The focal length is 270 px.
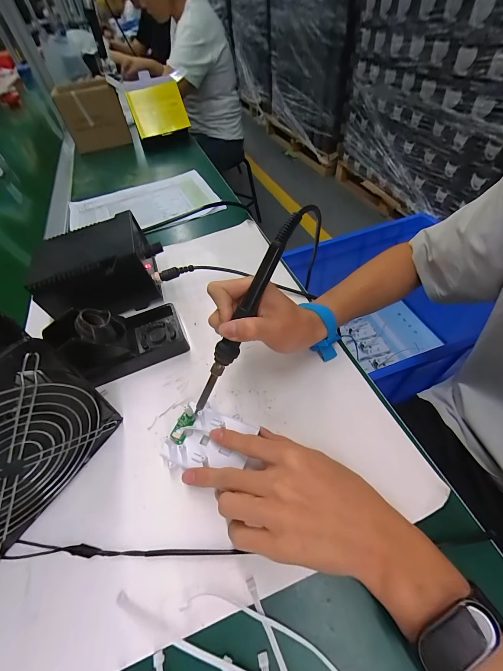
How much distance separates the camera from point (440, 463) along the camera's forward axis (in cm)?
36.8

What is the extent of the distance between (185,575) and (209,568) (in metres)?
0.019

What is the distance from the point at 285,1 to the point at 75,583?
7.503 feet

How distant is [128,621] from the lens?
0.197 meters

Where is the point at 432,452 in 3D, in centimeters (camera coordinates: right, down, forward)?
(25.1, 16.2, 37.8)

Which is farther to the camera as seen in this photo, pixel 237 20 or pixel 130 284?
pixel 237 20

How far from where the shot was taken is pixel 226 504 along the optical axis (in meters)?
0.203

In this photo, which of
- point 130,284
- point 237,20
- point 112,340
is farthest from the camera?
point 237,20

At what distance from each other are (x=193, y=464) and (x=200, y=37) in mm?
1243

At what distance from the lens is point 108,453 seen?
0.910 ft

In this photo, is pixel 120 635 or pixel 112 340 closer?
pixel 120 635

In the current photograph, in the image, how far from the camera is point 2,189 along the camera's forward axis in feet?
2.353

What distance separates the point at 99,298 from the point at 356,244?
652mm

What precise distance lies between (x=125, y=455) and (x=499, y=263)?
0.433 metres

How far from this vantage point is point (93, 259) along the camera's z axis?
12.98 inches

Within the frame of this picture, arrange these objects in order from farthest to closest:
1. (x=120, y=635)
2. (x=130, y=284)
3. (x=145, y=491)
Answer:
1. (x=130, y=284)
2. (x=145, y=491)
3. (x=120, y=635)

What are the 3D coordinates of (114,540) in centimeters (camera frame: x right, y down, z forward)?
(-11.5, 17.2, 22.9)

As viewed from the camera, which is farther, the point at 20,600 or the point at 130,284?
the point at 130,284

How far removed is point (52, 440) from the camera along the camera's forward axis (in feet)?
0.725

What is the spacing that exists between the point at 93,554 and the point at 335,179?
2052mm

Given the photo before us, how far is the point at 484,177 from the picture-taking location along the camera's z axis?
3.278ft

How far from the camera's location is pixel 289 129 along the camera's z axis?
2159mm

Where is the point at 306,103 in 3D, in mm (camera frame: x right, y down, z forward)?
(362, -1532, 1801)
